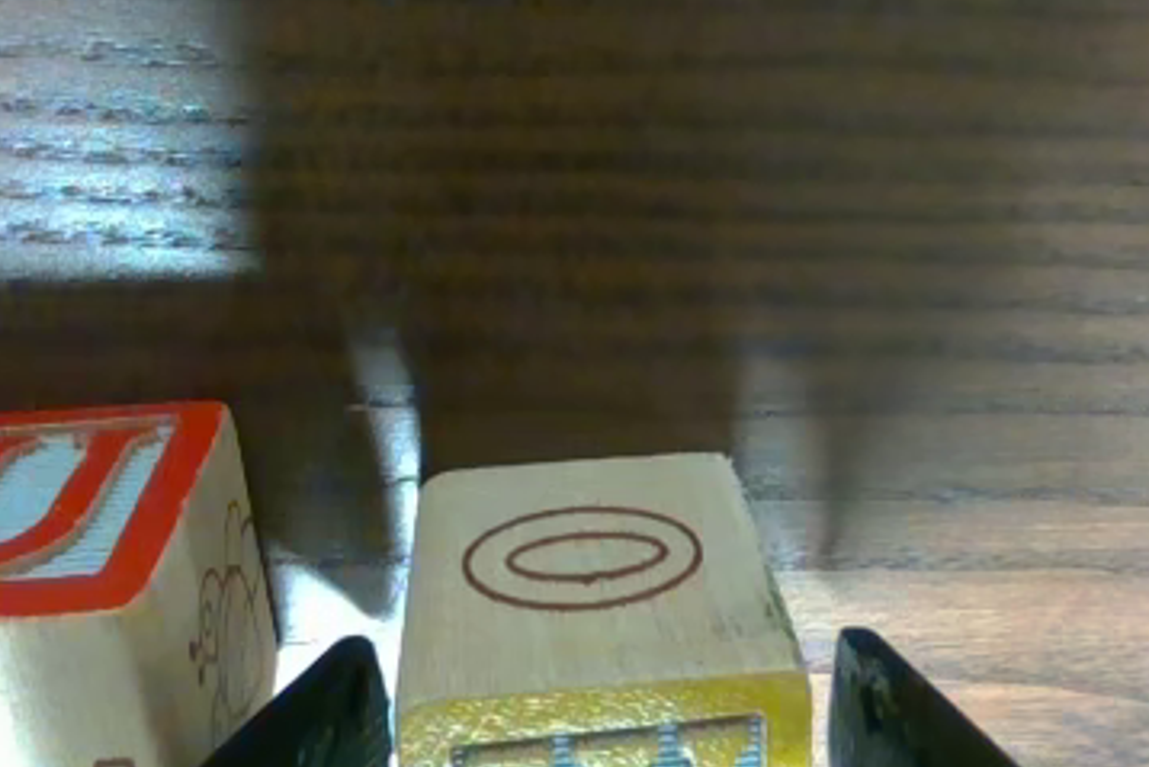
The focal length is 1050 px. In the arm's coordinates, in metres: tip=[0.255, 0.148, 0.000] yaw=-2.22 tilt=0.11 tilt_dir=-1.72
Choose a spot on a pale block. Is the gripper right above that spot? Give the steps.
Pale block: pixel (604, 672)
Where the gripper would land: (588, 723)
Gap right in the image ≈ 0.000 m
Gap up in the image ≈ 0.017 m
Image right, in the arm's axes = (cos(yaw), sin(yaw)) = (cos(-2.22), sin(-2.22)) = (-0.605, -0.797)
Image up, in the arm's axes = (-sin(yaw), cos(yaw)) = (0.797, -0.605)
Move = gap right · image right + gap up · image up = 0.000 · (-0.605, -0.797) + 0.017 · (0.797, -0.605) = (0.014, -0.010) m
New position = tip + move = (0.255, 0.148) + (0.014, -0.010) = (0.269, 0.138) m
Length of the move = √(0.014² + (-0.010)²) = 0.017 m
Lined up (within 0.02 m)? 0.017 < 0.02, so yes
